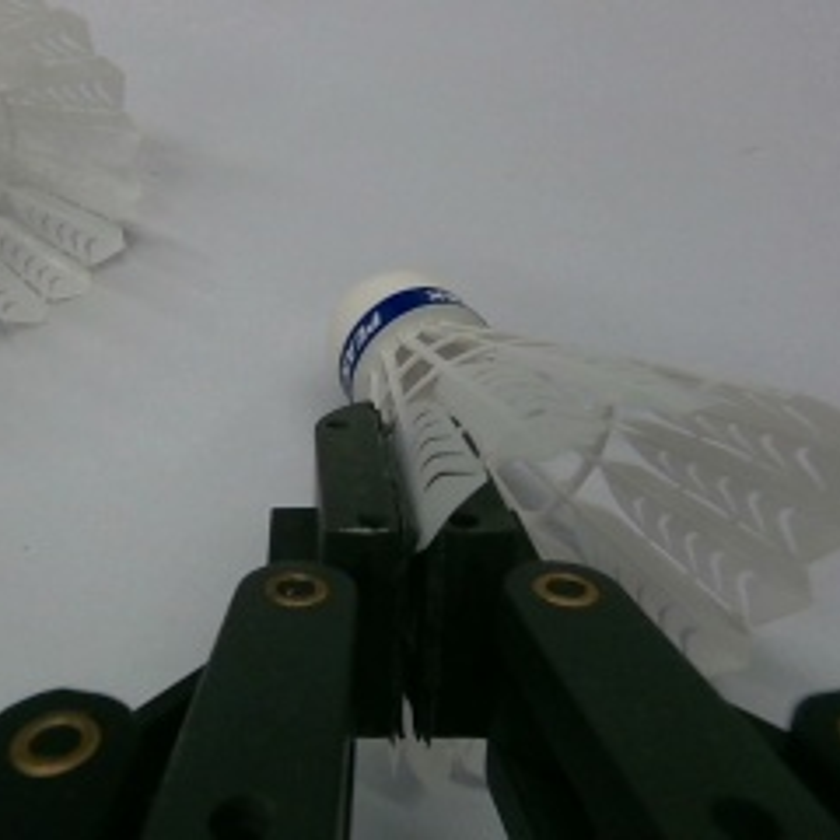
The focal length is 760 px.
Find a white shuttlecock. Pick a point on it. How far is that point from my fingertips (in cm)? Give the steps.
Where the fingertips would meet: at (376, 478), depth ≈ 11.2 cm
White shuttlecock: at (677, 477), depth ≈ 9.9 cm
Ahead = object depth − fingertip depth = 9.9 − 11.2 = -1.3 cm
Right of the fingertips ≈ 3.8 cm
Down from the fingertips ≈ -0.1 cm
Total distance = √(ahead² + right² + down²) = √((-1.3)² + 3.8² + (-0.1)²) = 4.0 cm
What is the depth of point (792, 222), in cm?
16.6
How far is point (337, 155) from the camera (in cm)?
19.0
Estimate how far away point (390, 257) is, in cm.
16.8
